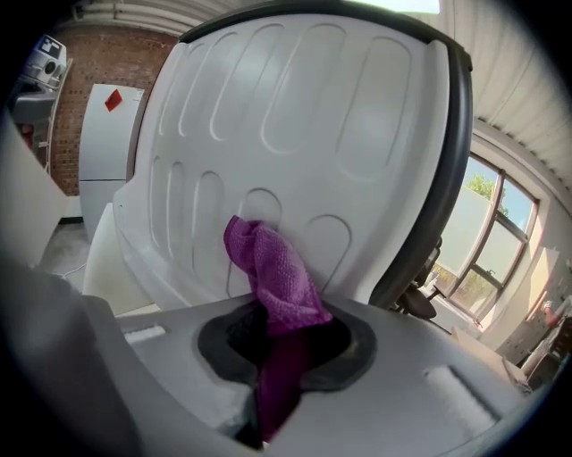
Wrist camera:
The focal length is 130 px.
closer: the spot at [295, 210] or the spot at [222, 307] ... the spot at [222, 307]
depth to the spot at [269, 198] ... 10.0 centimetres
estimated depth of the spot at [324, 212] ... 9.1 centimetres
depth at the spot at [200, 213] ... 12.7 centimetres
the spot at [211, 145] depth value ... 10.5 centimetres
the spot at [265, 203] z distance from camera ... 10.2 centimetres
